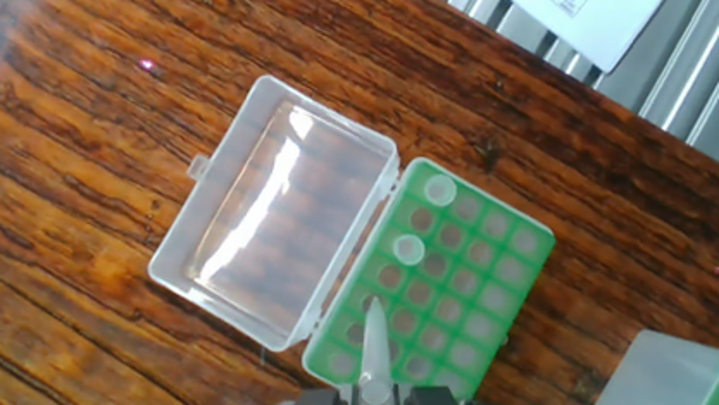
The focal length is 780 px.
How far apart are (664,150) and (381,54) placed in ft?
0.695

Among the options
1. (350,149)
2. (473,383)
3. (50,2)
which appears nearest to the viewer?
(473,383)

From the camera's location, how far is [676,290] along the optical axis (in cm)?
54.5

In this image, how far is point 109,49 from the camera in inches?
20.58

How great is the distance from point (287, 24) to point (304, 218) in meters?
0.140

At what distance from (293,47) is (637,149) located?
0.823ft

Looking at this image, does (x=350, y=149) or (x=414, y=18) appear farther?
(x=414, y=18)

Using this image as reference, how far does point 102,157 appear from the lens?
52.2 cm

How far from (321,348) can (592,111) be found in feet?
0.895

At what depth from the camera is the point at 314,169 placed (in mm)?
475

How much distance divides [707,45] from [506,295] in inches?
11.01

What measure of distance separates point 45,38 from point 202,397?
0.847 ft

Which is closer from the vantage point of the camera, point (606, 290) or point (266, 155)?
point (266, 155)

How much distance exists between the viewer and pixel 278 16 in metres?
0.530

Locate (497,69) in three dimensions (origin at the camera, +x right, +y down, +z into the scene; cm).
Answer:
(9.6, -9.3, 53.9)

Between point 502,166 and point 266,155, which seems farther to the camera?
point 502,166

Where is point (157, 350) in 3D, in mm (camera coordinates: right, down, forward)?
(-133, 98, 524)

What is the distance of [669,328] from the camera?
1.785ft

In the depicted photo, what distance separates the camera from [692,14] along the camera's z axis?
1.803ft

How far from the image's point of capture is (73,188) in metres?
0.521

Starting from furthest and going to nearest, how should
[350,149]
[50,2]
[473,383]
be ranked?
[50,2] > [350,149] > [473,383]

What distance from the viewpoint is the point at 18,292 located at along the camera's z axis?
0.519m

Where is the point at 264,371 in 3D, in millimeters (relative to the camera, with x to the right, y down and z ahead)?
(-63, 113, 528)
